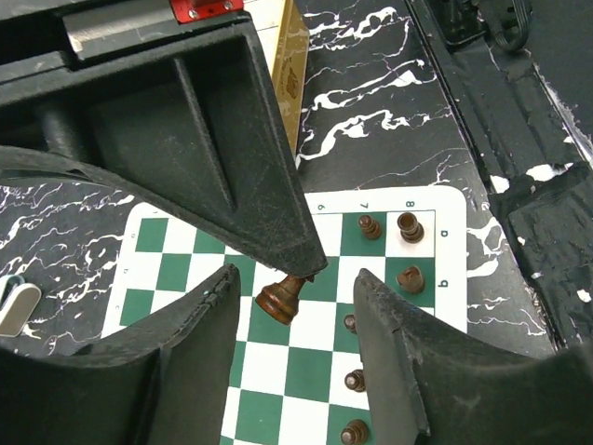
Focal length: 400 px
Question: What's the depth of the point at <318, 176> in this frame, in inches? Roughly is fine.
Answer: 14 inches

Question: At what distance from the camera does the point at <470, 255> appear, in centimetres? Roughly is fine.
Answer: 29 centimetres

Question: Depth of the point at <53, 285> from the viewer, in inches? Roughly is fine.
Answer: 18 inches

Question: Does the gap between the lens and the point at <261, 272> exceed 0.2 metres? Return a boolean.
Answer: true

